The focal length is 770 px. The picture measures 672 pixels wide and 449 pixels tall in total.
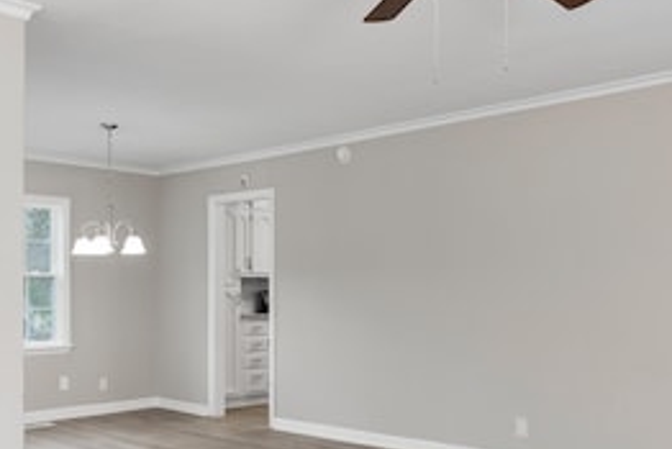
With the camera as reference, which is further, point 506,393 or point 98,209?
point 98,209

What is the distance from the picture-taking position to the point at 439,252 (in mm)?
5992

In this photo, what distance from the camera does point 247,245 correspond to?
8627mm

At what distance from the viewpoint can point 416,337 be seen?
6.08 metres

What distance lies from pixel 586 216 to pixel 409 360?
1827mm

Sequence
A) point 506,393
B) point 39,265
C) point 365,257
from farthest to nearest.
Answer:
point 39,265 → point 365,257 → point 506,393

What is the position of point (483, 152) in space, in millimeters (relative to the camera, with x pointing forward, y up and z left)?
(5794, 519, -1103)

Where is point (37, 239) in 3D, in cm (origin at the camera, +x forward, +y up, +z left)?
(766, -17, 295)

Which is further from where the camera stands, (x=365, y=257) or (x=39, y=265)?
(x=39, y=265)

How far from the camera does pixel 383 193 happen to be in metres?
6.41

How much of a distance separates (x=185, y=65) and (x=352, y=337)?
112 inches

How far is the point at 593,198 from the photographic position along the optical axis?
5.19 meters

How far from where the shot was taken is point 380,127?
6355mm

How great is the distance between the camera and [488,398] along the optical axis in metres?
5.61

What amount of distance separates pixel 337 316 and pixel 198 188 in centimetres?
231

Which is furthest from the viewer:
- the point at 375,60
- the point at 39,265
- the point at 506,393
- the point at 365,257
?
the point at 39,265

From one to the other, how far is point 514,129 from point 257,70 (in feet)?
6.49

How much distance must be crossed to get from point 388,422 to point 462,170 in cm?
212

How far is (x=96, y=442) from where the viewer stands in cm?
637

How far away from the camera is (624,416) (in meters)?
4.92

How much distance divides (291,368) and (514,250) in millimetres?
2524

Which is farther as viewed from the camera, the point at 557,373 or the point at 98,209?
the point at 98,209

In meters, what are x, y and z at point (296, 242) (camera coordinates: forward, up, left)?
(7.07, -0.18, 0.36)
